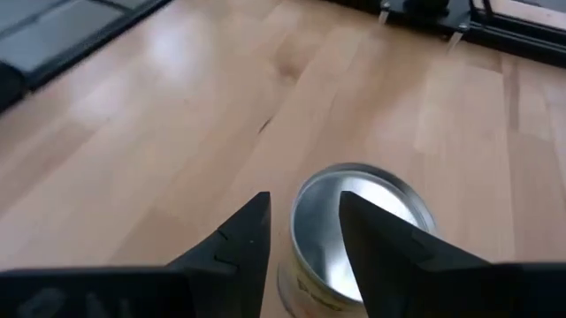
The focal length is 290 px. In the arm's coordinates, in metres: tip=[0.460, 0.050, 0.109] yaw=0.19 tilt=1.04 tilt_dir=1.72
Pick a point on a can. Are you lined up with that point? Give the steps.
Can: at (324, 224)
Going straight down, the gripper lands at: (301, 235)
Error right in the image ≈ 0.011 m
Error up in the image ≈ 0.005 m
Image right, in the arm's axes = (cos(yaw), sin(yaw)) = (cos(0.19), sin(0.19)) = (0.982, 0.189)
Image up, in the arm's axes = (-sin(yaw), cos(yaw)) = (-0.189, 0.982)
Move = error right × image right + error up × image up = 0.011 × (0.982, 0.189) + 0.005 × (-0.189, 0.982) = (0.010, 0.007) m
Goal = tip + move = (0.460, 0.050) + (0.010, 0.007) = (0.470, 0.057) m
Length of the move = √(0.010² + 0.007²) = 0.012 m
Lined up (within 0.02 m)? 0.012 < 0.02, so yes
